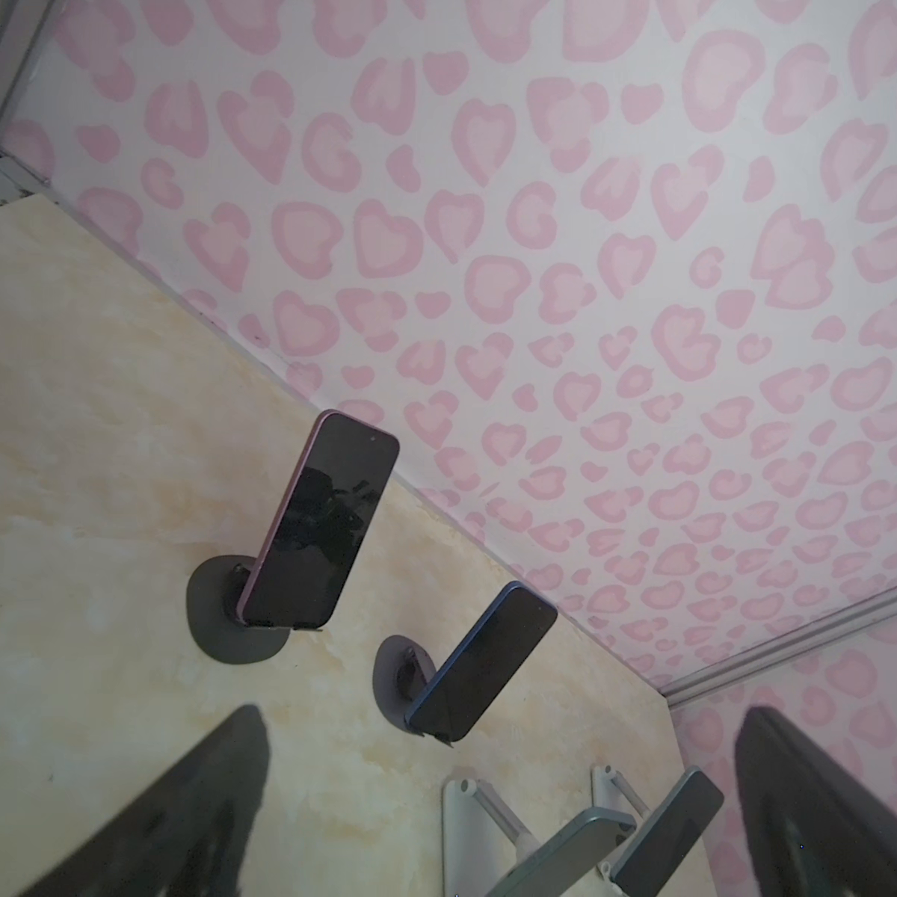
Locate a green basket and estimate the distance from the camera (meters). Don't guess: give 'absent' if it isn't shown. absent
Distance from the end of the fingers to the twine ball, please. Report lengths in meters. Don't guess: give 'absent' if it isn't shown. absent
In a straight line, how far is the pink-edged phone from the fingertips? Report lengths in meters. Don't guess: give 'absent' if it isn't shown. 0.288
